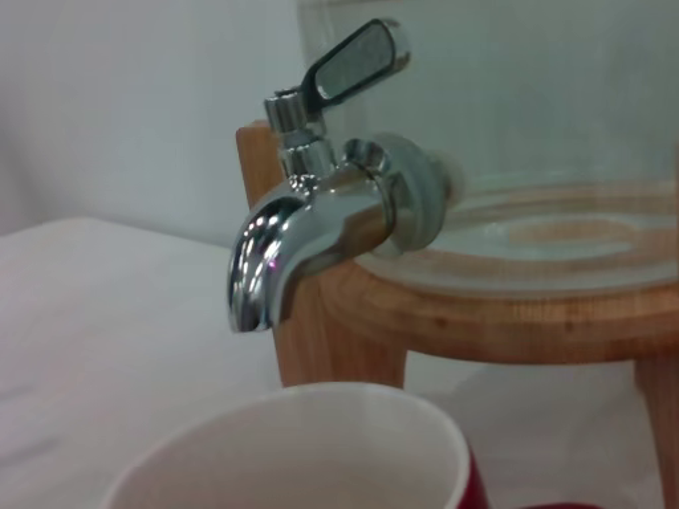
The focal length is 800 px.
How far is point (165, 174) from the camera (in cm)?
64.8
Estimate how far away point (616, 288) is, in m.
0.21
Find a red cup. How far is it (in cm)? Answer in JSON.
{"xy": [352, 446], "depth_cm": 20.5}
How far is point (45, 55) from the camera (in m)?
0.71
